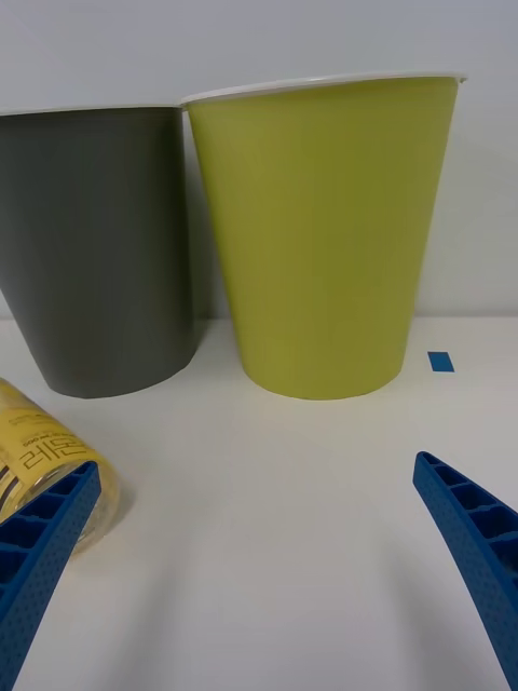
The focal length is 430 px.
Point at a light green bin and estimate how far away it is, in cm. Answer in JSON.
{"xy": [325, 239], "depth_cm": 28.3}
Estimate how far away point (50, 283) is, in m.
0.33
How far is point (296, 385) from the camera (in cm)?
35.4
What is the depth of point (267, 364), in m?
0.36
